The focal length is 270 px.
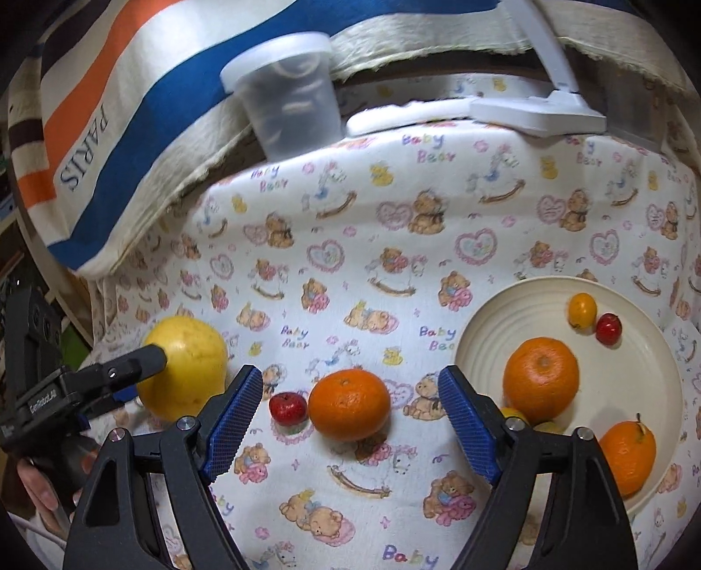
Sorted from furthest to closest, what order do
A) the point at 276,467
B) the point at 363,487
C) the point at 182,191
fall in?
the point at 182,191
the point at 276,467
the point at 363,487

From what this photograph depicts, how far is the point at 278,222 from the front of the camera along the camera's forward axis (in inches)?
8.99

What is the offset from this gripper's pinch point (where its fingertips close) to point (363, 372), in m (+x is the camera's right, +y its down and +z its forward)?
(0.007, 0.010, 0.030)

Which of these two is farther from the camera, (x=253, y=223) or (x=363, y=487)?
(x=253, y=223)

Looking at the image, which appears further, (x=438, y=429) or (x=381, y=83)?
(x=381, y=83)

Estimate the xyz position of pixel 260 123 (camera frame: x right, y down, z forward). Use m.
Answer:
(-0.078, -0.150, 0.190)

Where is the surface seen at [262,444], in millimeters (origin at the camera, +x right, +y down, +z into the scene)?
(-64, 108, 166)

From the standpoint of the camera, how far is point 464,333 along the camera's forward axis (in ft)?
0.552

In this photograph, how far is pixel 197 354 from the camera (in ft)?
0.525

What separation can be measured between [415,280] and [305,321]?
111 mm

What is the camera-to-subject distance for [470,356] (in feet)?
0.542

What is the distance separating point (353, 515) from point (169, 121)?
333 millimetres

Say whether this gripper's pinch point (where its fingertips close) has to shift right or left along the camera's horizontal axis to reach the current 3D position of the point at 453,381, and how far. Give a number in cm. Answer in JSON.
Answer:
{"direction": "right", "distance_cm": 4.1}

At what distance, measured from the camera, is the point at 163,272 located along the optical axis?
1.029 ft

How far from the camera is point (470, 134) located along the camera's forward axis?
0.153 metres

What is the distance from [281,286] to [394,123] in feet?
0.630

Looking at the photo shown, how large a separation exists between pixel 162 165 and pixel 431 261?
26.6 cm

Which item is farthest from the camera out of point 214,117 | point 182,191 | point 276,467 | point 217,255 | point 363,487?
point 217,255

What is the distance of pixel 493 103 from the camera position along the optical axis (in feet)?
0.469

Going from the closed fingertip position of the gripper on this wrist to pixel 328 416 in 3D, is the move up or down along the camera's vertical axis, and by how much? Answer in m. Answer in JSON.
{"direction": "down", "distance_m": 0.032}

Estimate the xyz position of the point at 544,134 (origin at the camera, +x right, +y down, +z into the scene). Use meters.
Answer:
(0.134, -0.111, 0.124)

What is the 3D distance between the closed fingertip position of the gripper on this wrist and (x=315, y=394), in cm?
4.0

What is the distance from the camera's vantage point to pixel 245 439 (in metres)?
0.171

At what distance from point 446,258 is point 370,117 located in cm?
14.2

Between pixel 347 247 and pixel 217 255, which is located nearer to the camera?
pixel 347 247

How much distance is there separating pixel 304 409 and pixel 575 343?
8.20 inches

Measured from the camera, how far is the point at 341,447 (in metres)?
0.155
